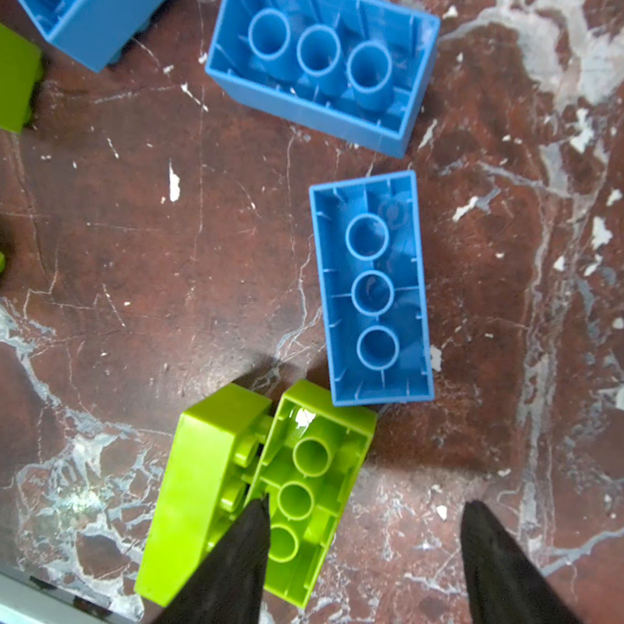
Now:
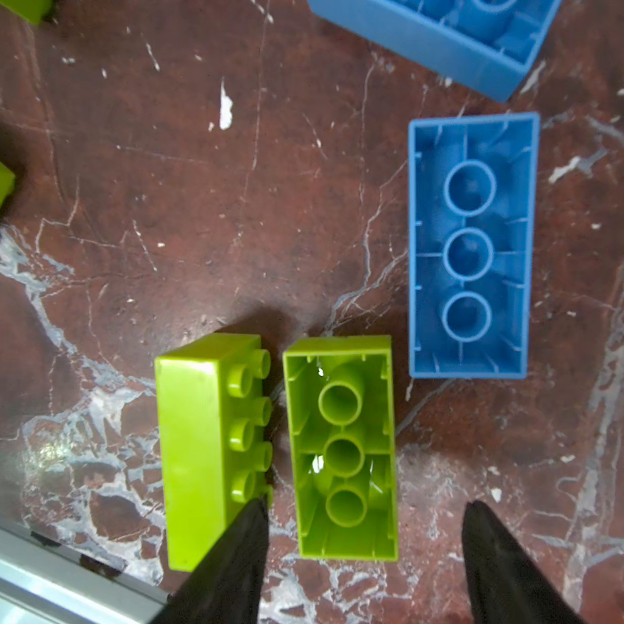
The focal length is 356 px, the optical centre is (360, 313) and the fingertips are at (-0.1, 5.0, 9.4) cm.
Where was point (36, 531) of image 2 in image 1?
[33, 575]
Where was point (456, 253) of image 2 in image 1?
[373, 292]
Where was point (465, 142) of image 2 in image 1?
[365, 196]
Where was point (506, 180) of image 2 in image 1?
[406, 225]
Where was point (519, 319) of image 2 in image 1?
[423, 347]
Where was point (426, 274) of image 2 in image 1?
[345, 312]
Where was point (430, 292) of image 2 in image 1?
[349, 327]
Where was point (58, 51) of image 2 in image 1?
[37, 150]
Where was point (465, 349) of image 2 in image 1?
[386, 376]
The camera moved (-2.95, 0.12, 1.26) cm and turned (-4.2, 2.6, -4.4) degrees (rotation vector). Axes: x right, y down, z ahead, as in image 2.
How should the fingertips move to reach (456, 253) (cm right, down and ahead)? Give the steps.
Same point in image 1: (373, 292)
Lens distortion: small
Without the rotation = (373, 292) rotated by (4.2, -2.6, 4.4) degrees = (359, 266)
Parallax in x = 359 - 456 = -97 px
Pixels from centre = 359 - 360 = -1 px
Depth = (focal length * move right - pixels from centre * move ahead) / parallax = (356 * (-2.95) - (-1) * 1.26) / (-97) = (-1050.2 - (-1.26)) / (-97) = -1048.94 / (-97) = 10.8 cm
Right of the camera = (x - centre x) * depth / focal length = (456 - 360) * 10.8 / 356 = 2.9 cm
Down from the camera = (y - centre y) * depth / focal length = (253 - 313) * 10.8 / 356 = -1.8 cm
Offset = (right, down, depth) - fingertips = (2.9, -1.8, 10.8) - (-0.1, 5.0, 9.4) = (3.0, -6.8, 1.4) cm
Between the fingers? no
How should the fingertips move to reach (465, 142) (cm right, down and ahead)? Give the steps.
Same point in image 1: (365, 196)
Lens distortion: small
Without the rotation = (365, 196) rotated by (4.2, -2.6, 4.4) degrees = (359, 166)
Parallax in x = 359 - 465 = -106 px
Pixels from centre = 359 - 360 = -1 px
Depth = (focal length * move right - pixels from centre * move ahead) / parallax = (356 * (-2.95) - (-1) * 1.26) / (-106) = (-1050.2 - (-1.26)) / (-106) = -1048.94 / (-106) = 9.9 cm
Right of the camera ≈ 2.9 cm
Down from the camera ≈ -4.5 cm
Offset = (right, down, depth) - fingertips = (2.9, -4.5, 9.9) - (-0.1, 5.0, 9.4) = (3.0, -9.5, 0.5) cm
Between the fingers? no
